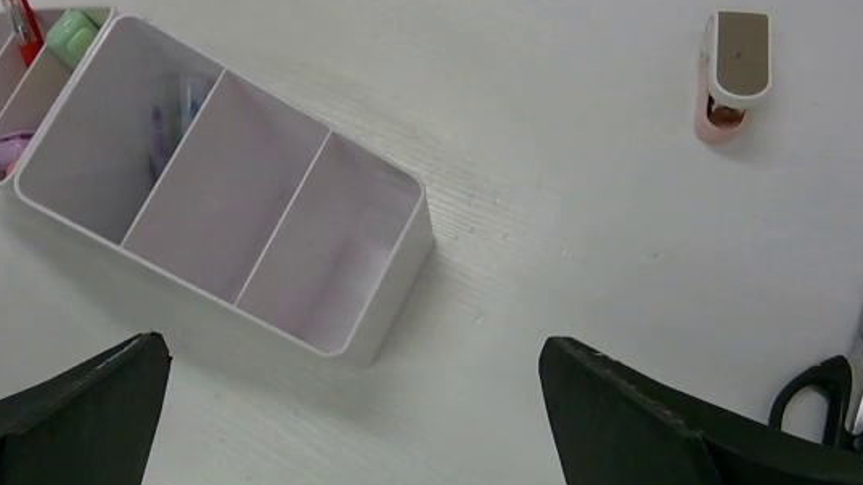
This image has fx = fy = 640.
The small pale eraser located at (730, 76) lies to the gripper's right.
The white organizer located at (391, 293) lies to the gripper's right.
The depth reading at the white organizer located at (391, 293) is 12.5 inches.
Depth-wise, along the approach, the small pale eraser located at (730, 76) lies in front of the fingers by 7.6 inches.
